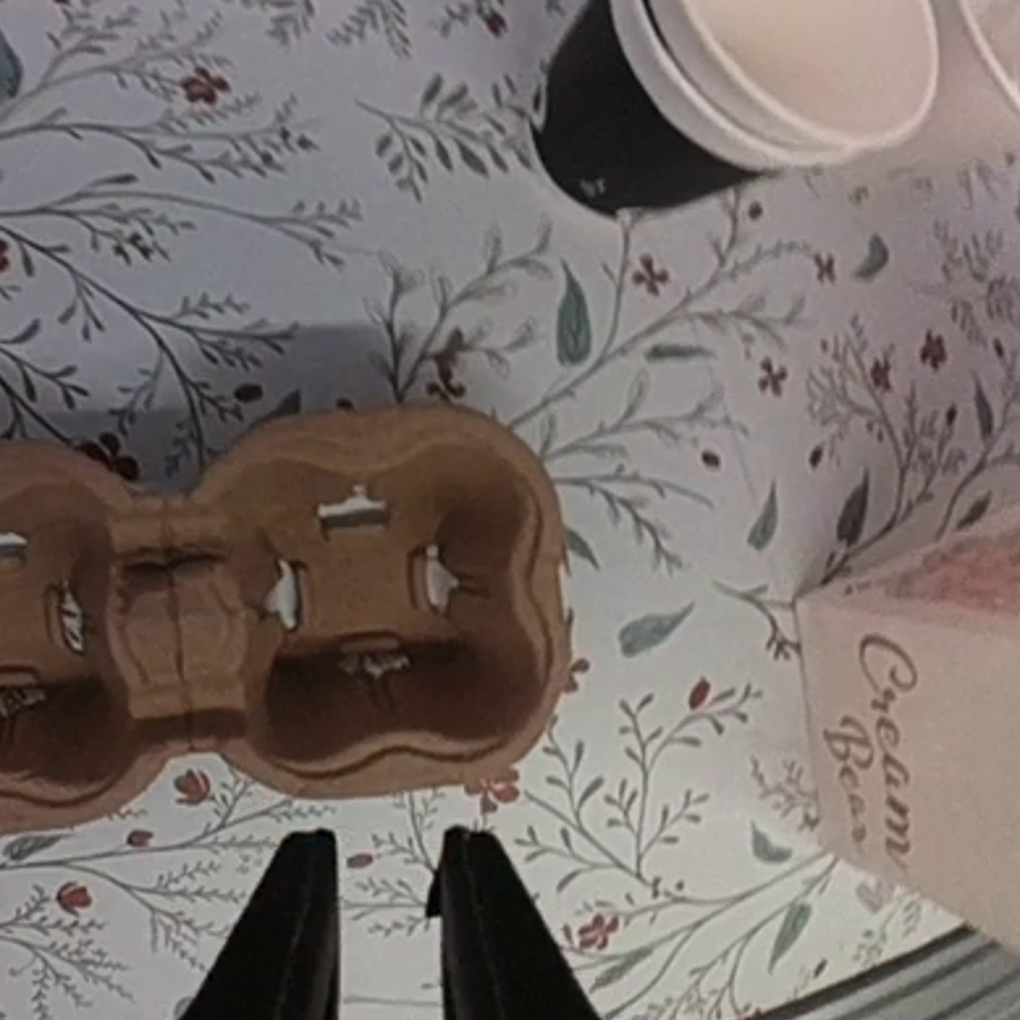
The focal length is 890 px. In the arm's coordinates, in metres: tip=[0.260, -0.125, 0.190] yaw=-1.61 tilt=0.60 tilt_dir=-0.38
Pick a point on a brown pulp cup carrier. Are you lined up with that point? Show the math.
Brown pulp cup carrier: at (19, 630)
Going straight down, the gripper lands at: (391, 867)
Gap right in the picture ~ -0.075 m
Gap up in the picture ~ 0.005 m
Picture right, in the arm's axes = (cos(yaw), sin(yaw)) = (cos(-1.61), sin(-1.61)) = (-0.039, -0.999)
Picture up, in the arm's axes = (-sin(yaw), cos(yaw)) = (0.999, -0.039)
Move = gap right * picture right + gap up * picture up = -0.075 * (-0.039, -0.999) + 0.005 * (0.999, -0.039) = (0.008, 0.075) m
New position = tip + move = (0.260, -0.125) + (0.008, 0.075) = (0.268, -0.050) m
Distance to move = sqrt(0.008**2 + 0.075**2) = 0.075 m
Lined up (within 0.02 m)? 0.075 >= 0.02, so no
